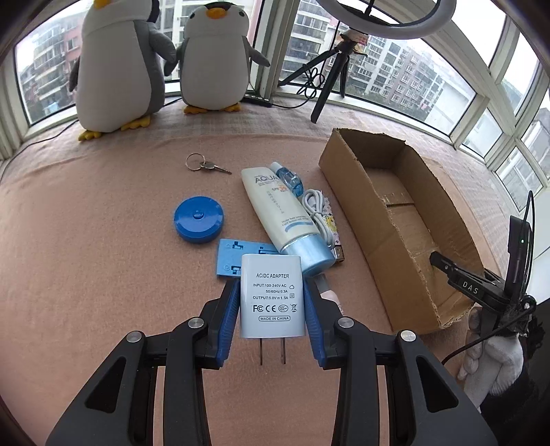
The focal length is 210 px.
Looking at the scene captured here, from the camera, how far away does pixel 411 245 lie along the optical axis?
0.236m

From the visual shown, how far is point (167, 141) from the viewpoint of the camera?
260 millimetres

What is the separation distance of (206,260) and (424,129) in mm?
811

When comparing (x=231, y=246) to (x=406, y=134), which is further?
(x=406, y=134)

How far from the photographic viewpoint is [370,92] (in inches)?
18.23

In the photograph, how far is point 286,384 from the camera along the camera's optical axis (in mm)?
137

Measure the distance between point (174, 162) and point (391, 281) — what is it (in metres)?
0.282

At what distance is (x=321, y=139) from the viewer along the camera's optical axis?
33.0 cm

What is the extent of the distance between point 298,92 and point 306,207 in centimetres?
28.7

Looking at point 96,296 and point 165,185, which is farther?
point 165,185

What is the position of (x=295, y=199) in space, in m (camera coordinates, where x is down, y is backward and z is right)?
(-0.028, -0.209, 0.024)

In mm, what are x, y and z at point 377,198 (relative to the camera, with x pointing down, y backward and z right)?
(-27, -180, 100)

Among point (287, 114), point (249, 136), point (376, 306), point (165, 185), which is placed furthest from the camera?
point (287, 114)

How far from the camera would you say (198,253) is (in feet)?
0.608

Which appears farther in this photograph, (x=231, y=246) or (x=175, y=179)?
(x=175, y=179)

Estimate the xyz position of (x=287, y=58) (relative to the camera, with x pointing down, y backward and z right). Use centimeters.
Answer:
(-37.8, -35.8, 3.6)

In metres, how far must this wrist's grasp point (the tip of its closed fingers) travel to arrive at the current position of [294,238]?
0.056

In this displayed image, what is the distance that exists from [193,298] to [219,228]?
69 mm

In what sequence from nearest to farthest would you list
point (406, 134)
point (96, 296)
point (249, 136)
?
1. point (96, 296)
2. point (249, 136)
3. point (406, 134)

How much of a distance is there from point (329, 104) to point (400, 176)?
0.269 meters

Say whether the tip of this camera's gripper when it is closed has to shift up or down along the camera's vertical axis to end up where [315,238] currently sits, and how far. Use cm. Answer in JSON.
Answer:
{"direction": "up", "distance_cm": 2.6}

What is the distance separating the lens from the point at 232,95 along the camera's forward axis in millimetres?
306

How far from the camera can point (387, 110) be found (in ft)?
1.669

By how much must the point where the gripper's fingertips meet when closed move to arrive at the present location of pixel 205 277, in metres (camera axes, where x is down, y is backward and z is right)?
(0.008, -0.045, -0.057)

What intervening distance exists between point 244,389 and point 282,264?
112mm

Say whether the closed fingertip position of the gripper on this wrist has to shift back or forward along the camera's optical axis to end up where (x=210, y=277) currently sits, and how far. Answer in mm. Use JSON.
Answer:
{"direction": "forward", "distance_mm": 45}

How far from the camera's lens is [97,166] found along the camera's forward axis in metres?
0.215
